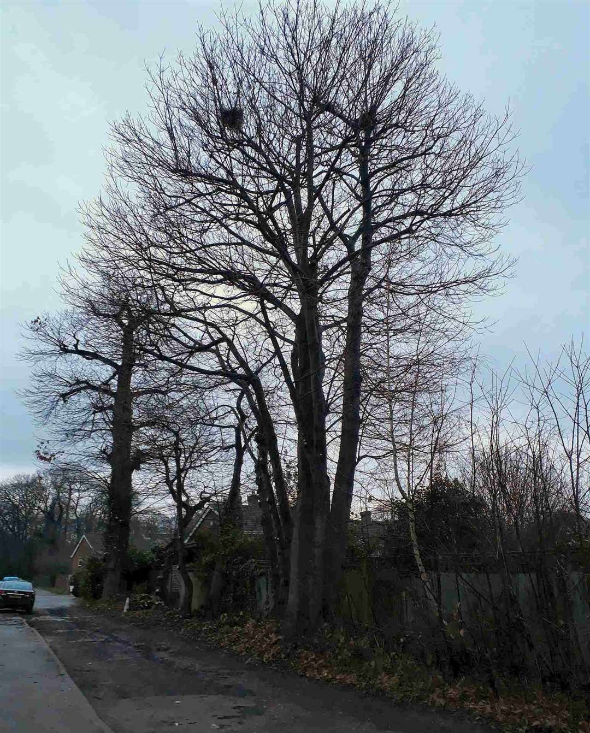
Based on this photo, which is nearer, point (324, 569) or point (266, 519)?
point (324, 569)

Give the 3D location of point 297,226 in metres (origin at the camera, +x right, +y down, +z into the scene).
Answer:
(0.04, -2.51, 12.14)

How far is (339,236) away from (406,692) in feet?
25.2

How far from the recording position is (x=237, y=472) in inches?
766

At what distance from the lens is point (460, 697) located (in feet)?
27.2

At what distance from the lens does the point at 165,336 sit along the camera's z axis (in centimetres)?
1275

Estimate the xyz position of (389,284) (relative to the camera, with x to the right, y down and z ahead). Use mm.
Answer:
(1633, -1417, 11680)

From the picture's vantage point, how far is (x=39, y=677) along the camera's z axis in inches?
438

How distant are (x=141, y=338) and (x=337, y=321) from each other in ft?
12.4

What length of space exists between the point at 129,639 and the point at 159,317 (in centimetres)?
865

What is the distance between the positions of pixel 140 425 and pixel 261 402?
387 cm

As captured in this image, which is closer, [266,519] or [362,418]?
[362,418]

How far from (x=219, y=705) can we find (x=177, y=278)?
7044mm

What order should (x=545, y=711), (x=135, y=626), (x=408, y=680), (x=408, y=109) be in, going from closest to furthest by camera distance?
1. (x=545, y=711)
2. (x=408, y=680)
3. (x=408, y=109)
4. (x=135, y=626)

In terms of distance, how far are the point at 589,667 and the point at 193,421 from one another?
9.06m

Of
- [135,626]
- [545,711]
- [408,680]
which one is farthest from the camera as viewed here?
[135,626]

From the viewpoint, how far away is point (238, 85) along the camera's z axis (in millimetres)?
11773

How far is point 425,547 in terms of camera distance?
994 cm

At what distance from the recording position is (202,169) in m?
12.0

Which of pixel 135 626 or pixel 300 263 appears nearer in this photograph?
pixel 300 263

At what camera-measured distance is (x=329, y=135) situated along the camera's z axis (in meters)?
12.2

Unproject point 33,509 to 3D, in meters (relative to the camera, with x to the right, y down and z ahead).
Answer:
(-29.04, 15.83, 75.12)

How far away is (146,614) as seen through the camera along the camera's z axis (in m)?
22.4
